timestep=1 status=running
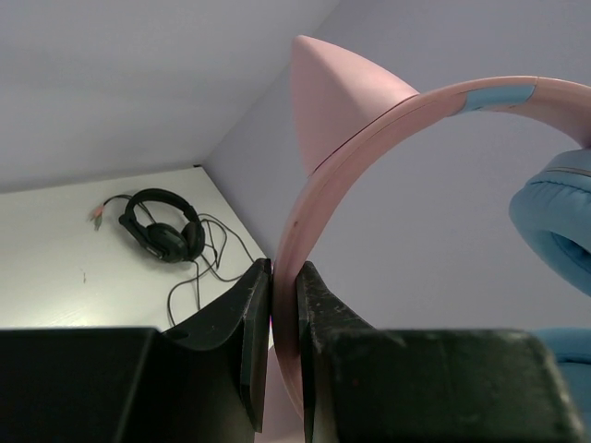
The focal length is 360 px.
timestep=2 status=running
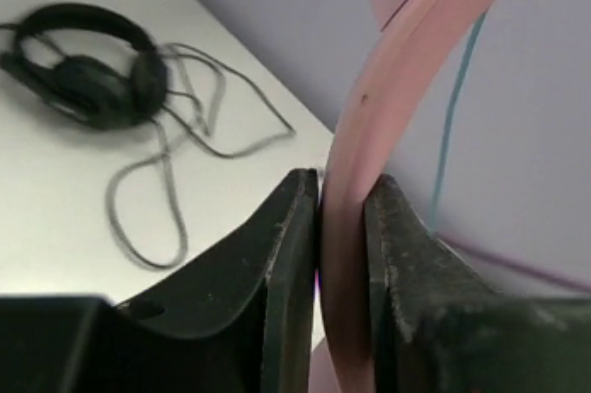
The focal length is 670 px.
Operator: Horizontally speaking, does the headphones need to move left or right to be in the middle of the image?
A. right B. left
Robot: A.
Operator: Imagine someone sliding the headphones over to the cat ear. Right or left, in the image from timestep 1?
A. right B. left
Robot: A.
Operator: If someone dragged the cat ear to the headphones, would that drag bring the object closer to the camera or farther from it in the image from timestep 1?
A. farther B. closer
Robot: A.
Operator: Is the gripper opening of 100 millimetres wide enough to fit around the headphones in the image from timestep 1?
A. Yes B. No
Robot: B.
